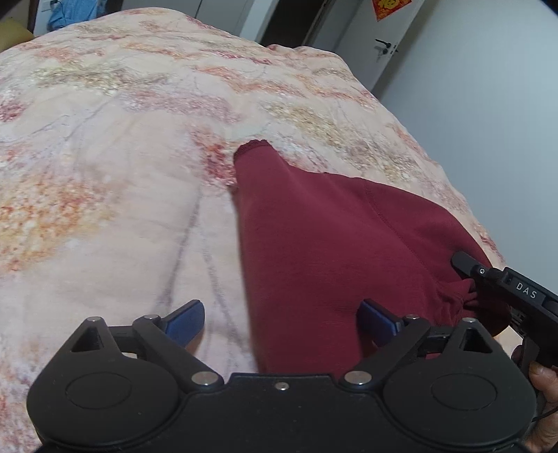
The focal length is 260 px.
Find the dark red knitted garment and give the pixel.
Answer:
(331, 251)

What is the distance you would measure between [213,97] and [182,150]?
0.177 meters

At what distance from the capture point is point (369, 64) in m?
1.756

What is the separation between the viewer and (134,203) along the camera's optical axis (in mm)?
190

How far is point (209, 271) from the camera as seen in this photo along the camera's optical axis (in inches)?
7.36

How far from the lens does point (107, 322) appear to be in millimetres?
122

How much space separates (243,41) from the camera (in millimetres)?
972

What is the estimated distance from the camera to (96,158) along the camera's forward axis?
0.199 metres

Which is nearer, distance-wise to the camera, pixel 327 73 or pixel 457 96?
pixel 327 73

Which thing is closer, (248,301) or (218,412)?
(218,412)

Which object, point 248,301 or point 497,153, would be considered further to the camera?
point 497,153

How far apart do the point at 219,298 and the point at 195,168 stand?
145 millimetres

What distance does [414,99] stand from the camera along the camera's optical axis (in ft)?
5.726

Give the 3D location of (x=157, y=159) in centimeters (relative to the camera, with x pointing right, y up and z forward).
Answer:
(-12.7, 8.3, 23.2)

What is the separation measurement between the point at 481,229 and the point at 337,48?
2607 millimetres

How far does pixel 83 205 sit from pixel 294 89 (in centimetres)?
55.7

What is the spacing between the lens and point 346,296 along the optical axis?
144mm

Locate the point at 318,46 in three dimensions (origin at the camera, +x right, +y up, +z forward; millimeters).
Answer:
(512, 2794, 2955)
